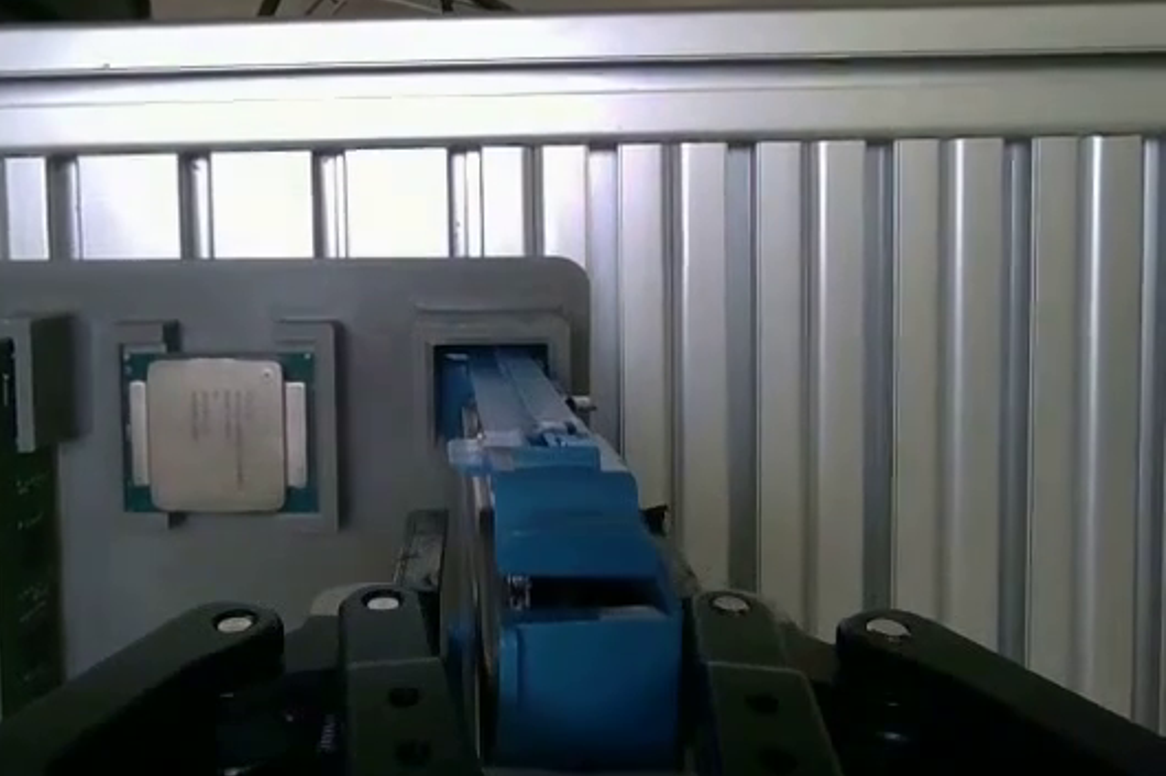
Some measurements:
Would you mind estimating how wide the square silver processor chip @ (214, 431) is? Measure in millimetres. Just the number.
37
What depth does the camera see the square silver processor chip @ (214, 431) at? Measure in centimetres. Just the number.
23.5
